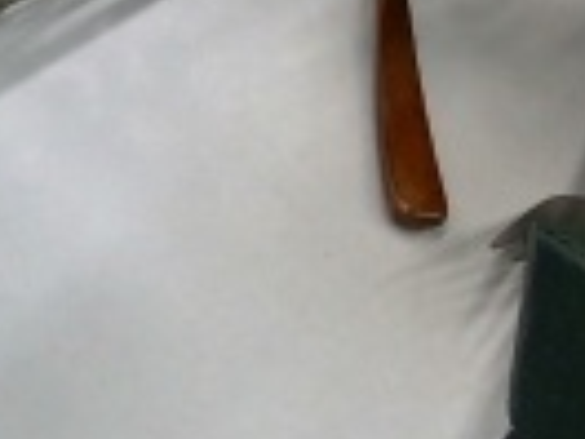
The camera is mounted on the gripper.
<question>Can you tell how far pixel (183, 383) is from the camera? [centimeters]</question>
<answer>22.6 cm</answer>
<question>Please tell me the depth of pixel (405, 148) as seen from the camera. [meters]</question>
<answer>0.271 m</answer>
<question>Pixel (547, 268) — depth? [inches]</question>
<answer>3.9 in</answer>
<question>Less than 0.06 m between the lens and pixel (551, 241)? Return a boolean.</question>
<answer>false</answer>
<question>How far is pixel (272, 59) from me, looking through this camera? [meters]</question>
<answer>0.288 m</answer>
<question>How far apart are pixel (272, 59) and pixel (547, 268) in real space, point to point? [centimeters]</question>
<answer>19.9 cm</answer>
